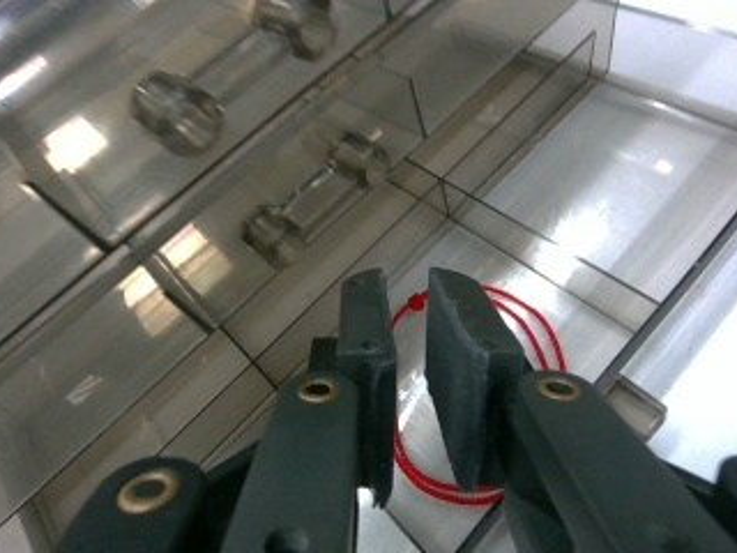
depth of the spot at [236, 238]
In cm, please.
That's 11 cm.
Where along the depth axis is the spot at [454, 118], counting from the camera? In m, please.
Depth: 0.15 m.
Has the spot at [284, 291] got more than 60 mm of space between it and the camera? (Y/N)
Y
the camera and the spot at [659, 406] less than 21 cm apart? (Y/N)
Y
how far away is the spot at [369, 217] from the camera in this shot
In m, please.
Estimated at 0.15 m.
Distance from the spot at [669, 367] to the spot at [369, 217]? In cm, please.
My estimate is 9 cm.
